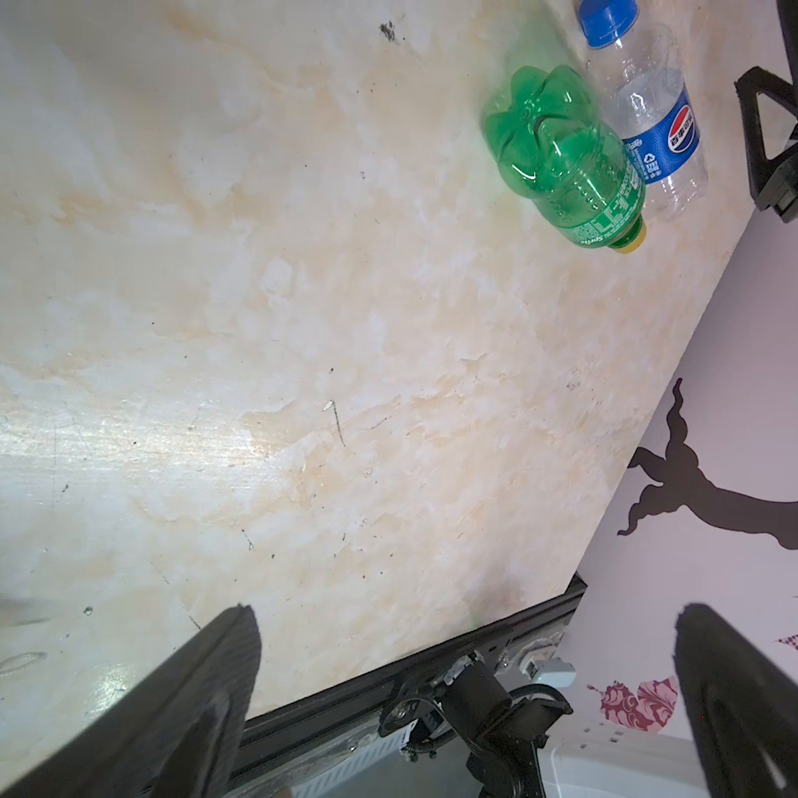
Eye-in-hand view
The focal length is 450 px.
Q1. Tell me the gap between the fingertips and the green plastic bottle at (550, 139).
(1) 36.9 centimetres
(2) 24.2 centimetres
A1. 2

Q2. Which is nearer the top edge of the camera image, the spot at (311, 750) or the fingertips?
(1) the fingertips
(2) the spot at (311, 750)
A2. 1

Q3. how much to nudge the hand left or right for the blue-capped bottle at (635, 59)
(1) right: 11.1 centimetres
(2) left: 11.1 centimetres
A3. 1

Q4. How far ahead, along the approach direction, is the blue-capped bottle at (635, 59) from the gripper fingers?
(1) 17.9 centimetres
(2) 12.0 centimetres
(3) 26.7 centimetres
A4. 3

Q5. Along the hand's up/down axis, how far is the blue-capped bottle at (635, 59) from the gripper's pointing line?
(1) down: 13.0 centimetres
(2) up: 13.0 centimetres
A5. 2

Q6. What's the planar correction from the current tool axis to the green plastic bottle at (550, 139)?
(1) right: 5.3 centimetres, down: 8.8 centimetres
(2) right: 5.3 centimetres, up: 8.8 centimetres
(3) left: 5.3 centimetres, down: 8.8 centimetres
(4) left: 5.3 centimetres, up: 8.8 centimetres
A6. 2

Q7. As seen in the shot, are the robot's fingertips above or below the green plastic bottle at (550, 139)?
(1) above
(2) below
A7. 2

